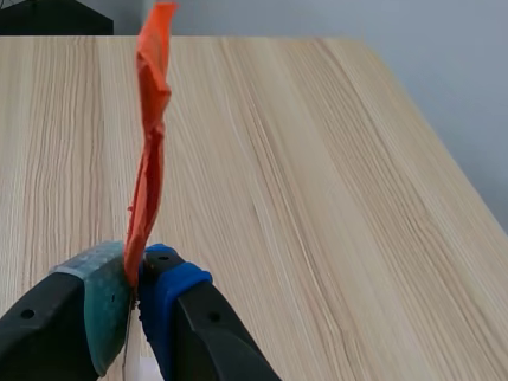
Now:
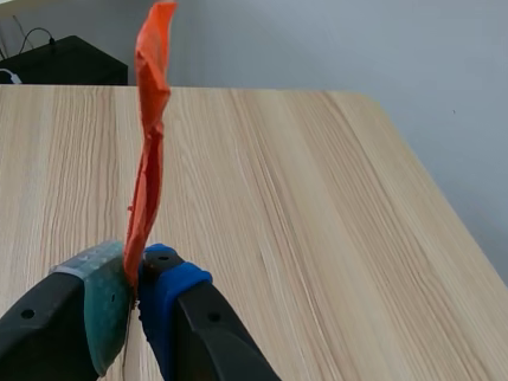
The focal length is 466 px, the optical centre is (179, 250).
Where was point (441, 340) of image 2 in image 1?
[438, 288]
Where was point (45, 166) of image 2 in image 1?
[26, 120]
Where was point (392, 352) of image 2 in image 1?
[389, 301]
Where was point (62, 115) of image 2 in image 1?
[42, 67]
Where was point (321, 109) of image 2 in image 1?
[315, 56]
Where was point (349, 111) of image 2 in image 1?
[344, 58]
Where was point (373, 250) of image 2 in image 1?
[369, 199]
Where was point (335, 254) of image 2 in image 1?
[330, 205]
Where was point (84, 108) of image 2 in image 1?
[66, 59]
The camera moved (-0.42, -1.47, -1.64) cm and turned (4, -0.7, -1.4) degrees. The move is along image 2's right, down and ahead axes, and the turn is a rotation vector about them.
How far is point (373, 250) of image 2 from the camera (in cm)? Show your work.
Match in image 1: (369, 199)
Lens distortion: small
Without the rotation = (369, 199) rotated by (-4, 0.7, 1.4) degrees = (376, 236)
Disparity in y = 236 - 250 = -14 px
Pixels from centre = 236 - 250 = -14 px
Depth = (focal length · move down - pixels from centre · move ahead) / disparity = (466 · (-1.47) - (-14) · (-1.64)) / (-14) = (-685.02 - 22.96) / (-14) = -707.98 / (-14) = 50.6 cm
